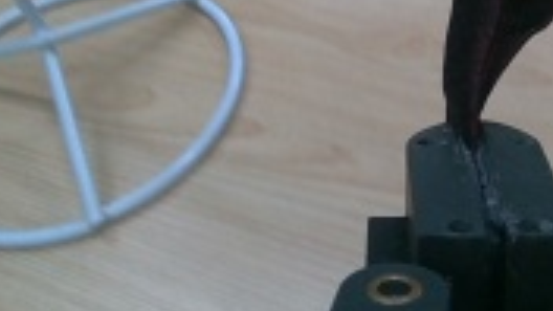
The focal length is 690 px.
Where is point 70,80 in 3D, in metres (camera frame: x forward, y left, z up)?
(0.304, 0.083, 0.031)

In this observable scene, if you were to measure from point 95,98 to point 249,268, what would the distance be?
0.108m

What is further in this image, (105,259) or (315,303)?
(105,259)

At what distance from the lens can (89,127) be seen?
0.285 meters

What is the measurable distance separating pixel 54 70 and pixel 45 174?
3.9 cm

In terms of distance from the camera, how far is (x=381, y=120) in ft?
0.827

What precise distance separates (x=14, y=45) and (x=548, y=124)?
20.1cm

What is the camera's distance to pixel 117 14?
30.2 centimetres

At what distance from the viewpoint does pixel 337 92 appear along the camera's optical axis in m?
0.266

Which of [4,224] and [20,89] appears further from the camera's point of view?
[20,89]

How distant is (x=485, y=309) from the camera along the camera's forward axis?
0.268 ft

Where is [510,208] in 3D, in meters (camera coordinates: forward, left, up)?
(0.084, -0.030, -0.007)

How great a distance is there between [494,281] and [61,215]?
0.205 metres

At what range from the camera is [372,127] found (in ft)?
0.827

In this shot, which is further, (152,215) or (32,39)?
(32,39)

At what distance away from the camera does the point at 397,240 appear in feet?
0.304

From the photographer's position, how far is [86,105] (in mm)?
293

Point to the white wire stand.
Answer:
(70, 108)
